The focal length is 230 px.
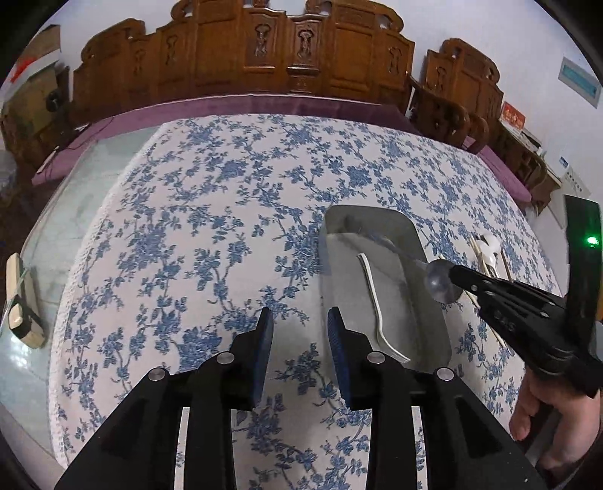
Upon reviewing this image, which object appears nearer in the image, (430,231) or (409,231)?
(409,231)

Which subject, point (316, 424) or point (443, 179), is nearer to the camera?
point (316, 424)

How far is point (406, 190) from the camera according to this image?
15.87 inches

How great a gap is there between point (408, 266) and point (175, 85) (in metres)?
1.35

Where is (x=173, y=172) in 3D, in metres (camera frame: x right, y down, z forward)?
(-0.238, -0.158, 0.366)

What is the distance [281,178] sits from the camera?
0.38m

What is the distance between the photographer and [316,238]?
1.022 ft

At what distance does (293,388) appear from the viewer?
8.06 inches

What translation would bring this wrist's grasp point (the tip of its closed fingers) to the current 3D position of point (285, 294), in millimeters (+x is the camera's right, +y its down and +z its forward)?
(-17, 8, 131)

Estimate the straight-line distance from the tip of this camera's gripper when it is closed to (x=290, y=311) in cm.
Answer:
12.4

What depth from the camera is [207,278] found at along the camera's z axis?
261 mm

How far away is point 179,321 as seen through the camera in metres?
0.23

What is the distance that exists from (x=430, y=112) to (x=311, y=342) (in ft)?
3.61

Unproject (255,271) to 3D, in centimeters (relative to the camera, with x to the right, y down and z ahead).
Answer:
(-5.4, 1.8, 27.4)

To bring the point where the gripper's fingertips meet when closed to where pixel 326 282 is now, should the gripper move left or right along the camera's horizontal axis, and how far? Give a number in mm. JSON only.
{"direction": "right", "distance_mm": 31}

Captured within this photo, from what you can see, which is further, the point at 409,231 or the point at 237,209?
the point at 237,209

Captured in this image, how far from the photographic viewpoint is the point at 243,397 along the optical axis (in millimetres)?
69

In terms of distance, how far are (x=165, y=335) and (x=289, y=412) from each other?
0.16 meters

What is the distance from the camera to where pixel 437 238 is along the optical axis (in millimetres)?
343

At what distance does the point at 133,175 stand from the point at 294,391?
468 millimetres

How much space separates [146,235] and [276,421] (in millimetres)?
297

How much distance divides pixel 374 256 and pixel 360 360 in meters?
0.23

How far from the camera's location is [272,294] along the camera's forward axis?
26.0 centimetres

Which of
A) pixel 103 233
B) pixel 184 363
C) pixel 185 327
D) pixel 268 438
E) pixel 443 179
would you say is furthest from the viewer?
pixel 443 179

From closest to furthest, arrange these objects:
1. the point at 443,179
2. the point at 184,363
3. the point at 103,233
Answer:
the point at 184,363
the point at 103,233
the point at 443,179

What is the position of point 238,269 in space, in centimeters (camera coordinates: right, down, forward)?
(-7.6, 1.6, 27.3)

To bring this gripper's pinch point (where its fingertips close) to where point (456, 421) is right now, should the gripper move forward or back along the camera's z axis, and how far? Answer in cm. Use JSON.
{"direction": "back", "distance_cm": 8.4}
